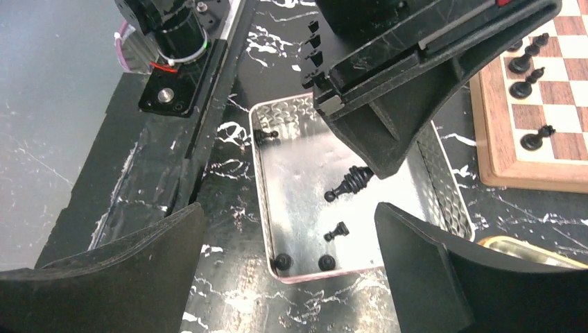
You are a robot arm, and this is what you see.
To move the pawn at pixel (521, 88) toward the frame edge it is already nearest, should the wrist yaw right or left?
left
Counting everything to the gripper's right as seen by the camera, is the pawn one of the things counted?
yes
